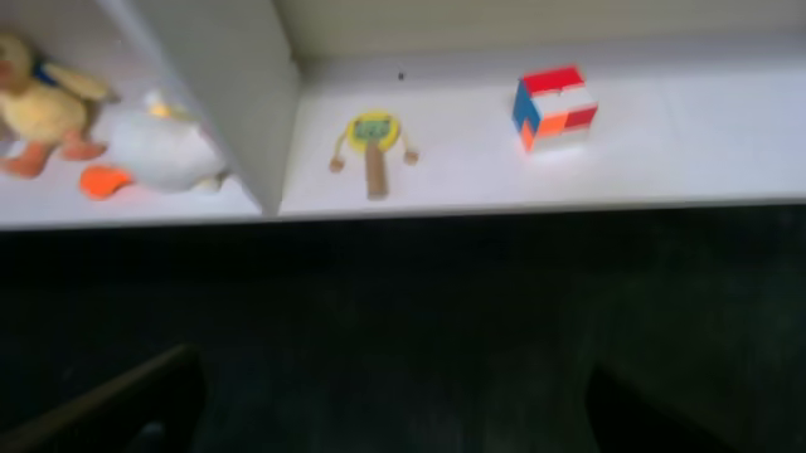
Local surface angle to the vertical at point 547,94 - 88°
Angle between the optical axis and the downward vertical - 28°
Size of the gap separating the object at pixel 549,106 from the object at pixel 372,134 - 9.2 cm
